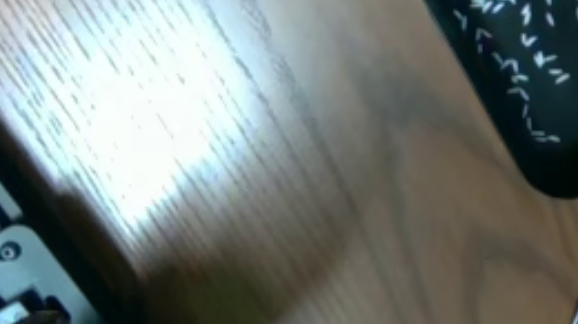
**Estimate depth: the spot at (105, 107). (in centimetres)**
Maybe 36 centimetres.

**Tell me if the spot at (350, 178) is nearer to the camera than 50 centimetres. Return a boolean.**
True

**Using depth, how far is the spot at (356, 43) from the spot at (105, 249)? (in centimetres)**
Estimated: 16 centimetres.

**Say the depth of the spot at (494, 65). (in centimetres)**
Looks like 33 centimetres.

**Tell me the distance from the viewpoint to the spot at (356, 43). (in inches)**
13 inches.

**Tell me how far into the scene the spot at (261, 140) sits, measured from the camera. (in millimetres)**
The depth is 360 millimetres.

